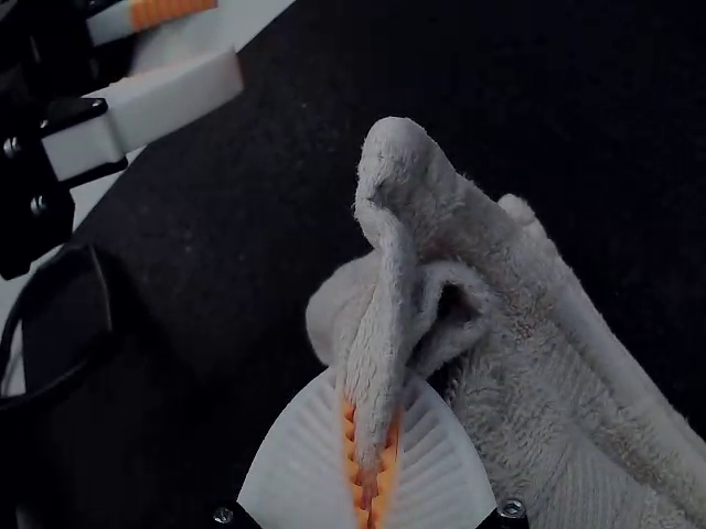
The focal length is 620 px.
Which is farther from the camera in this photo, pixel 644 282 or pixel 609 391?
pixel 644 282

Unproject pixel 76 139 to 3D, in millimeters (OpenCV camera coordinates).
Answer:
(-78, -37, 146)

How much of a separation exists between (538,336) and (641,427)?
4.0cm

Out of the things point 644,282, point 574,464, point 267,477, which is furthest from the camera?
point 644,282

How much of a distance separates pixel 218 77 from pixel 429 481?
11.7 centimetres

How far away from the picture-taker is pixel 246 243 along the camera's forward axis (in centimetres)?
30.5

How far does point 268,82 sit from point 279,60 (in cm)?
1.8

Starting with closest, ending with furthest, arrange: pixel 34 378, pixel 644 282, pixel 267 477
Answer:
pixel 267 477
pixel 644 282
pixel 34 378

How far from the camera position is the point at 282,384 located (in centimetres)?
25.5

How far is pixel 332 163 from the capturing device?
0.959 ft

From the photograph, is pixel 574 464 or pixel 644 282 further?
pixel 644 282

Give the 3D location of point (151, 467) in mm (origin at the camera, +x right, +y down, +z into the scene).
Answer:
(-108, 99, 284)

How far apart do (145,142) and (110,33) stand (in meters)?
0.111

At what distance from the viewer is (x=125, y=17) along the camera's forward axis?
0.220 meters

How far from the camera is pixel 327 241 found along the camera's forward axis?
0.897ft

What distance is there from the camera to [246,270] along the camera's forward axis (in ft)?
0.974

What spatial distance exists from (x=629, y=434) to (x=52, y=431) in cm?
36.1

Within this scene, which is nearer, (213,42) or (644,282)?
(644,282)

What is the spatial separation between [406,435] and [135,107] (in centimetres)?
10.7

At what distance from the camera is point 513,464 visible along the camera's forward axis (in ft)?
0.495

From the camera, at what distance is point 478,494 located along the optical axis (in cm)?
10.4

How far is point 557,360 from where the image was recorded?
159mm

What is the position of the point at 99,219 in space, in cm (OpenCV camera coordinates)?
(-19.7, -4.2, 42.1)
